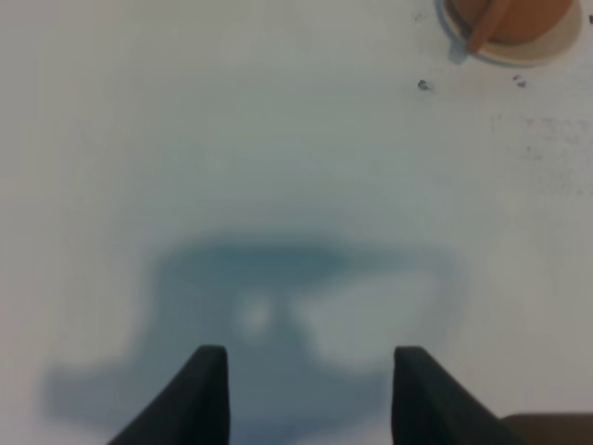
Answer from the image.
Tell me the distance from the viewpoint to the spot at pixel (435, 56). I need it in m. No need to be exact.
0.43 m

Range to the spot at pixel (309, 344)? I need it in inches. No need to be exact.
13 in

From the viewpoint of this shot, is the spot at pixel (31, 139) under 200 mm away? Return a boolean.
false

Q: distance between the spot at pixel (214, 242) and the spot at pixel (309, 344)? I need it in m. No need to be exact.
0.09 m

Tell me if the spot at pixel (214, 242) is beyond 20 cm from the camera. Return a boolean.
true

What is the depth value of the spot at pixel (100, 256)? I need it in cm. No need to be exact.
35 cm

